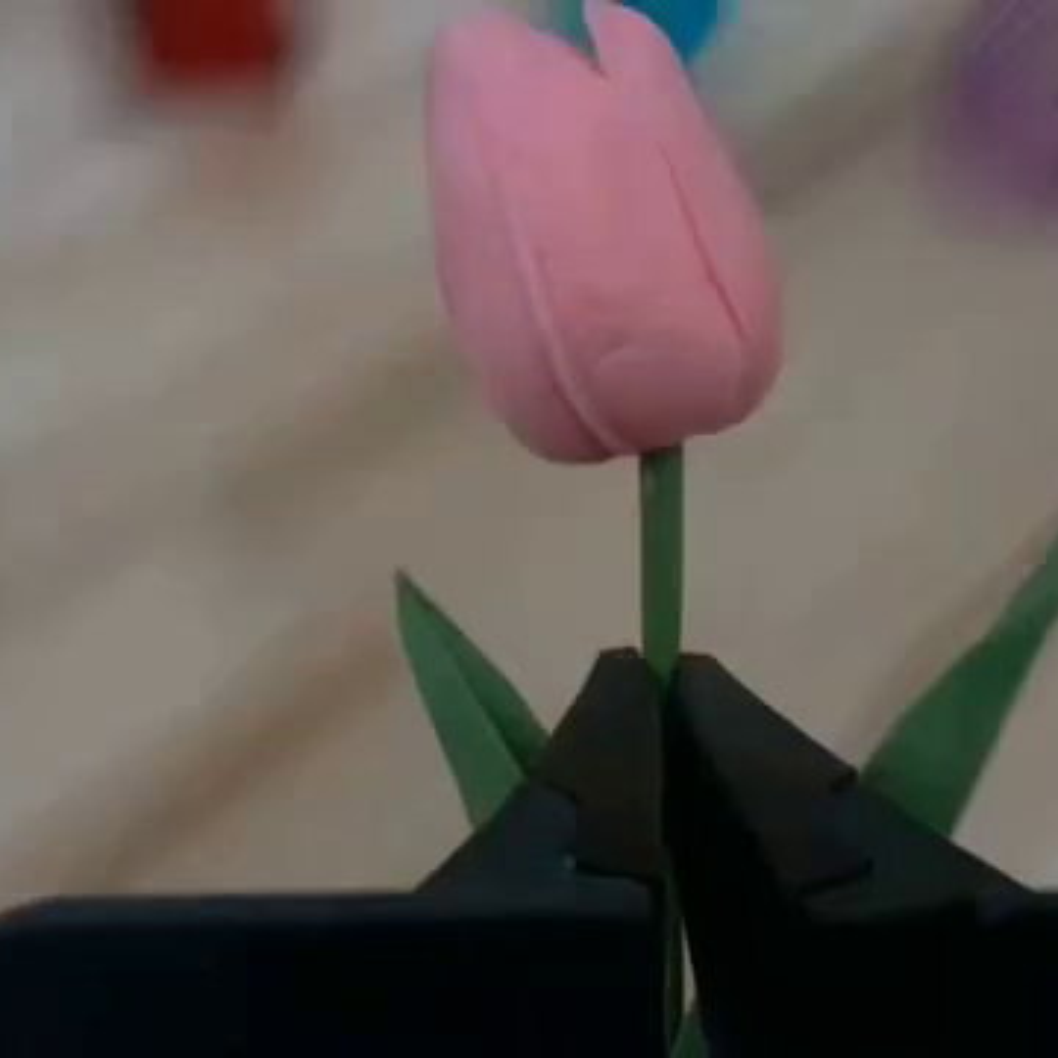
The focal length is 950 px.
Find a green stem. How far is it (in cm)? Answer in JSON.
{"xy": [665, 468], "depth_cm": 9.9}
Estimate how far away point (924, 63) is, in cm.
29.7
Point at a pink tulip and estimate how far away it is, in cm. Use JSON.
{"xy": [598, 233], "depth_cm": 9.0}
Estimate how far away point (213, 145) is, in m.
0.277
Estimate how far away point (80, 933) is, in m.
0.034
